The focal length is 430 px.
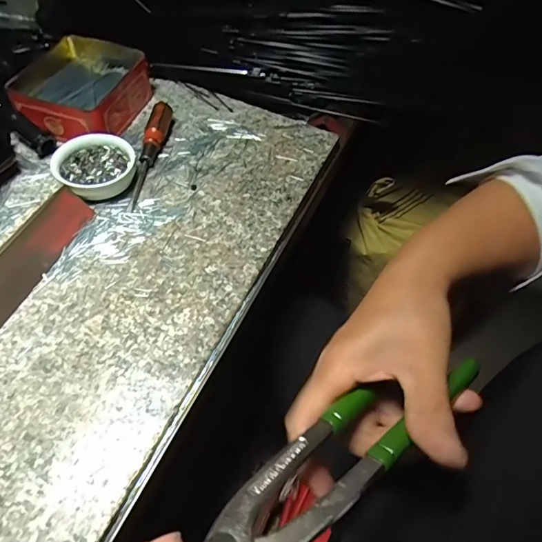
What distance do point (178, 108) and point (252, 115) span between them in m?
0.086

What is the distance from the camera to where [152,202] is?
409mm

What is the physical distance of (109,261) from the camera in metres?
0.367

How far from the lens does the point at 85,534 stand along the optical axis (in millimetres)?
251

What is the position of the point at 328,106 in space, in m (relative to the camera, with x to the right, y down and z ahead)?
(0.069, -0.197, 0.515)

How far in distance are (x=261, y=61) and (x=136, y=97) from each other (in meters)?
0.160

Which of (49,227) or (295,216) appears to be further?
(295,216)

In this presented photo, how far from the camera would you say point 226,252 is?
1.255ft

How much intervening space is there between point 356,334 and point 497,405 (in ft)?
0.260

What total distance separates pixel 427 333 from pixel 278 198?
238mm

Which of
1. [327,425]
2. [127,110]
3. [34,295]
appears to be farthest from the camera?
[127,110]

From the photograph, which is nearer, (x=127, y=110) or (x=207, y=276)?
(x=207, y=276)

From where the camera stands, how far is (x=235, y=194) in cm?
42.6

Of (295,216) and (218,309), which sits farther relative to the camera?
(295,216)

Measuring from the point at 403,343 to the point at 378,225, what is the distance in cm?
50.0

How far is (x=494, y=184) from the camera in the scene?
1.010ft

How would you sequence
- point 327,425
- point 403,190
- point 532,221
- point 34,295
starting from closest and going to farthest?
point 327,425
point 532,221
point 34,295
point 403,190

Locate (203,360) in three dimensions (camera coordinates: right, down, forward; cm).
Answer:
(-5.0, 6.7, 32.0)

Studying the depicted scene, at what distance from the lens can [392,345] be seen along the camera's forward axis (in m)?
0.228

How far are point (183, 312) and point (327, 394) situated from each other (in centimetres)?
15.5

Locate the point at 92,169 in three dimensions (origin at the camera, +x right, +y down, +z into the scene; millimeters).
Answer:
(-173, -98, 416)

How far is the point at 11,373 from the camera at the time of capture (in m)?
0.304

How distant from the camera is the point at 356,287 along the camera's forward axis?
76.0 centimetres
